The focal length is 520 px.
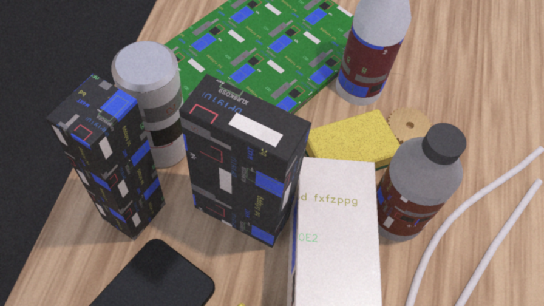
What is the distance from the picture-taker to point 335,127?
527mm

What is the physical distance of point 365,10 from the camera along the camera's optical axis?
47.5 centimetres

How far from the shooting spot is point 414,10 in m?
0.65

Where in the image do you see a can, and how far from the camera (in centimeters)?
(154,96), 41.5 centimeters

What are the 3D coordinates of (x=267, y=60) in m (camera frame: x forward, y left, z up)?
(0.584, 0.005, 0.105)

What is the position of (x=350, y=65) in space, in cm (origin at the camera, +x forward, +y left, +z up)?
(53.2, -8.0, 9.0)

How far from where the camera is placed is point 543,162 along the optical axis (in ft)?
1.81

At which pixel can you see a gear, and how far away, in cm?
(410, 119), 56.0 cm

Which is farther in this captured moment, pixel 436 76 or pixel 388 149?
pixel 436 76

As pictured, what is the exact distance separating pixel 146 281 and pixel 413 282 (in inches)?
9.47

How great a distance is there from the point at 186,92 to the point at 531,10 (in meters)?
0.46

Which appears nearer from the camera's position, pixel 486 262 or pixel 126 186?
pixel 126 186

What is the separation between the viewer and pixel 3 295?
3.966ft

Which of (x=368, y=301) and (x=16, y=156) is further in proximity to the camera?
(x=16, y=156)

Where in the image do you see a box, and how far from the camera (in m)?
(242, 157), 0.367 m

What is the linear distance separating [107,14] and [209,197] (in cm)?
138.3

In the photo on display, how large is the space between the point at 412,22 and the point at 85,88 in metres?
0.44

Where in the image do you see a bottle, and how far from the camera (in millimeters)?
[419, 181], 407 millimeters

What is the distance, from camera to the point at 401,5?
462mm

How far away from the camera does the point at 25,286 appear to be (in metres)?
0.45

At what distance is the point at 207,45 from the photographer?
589 mm
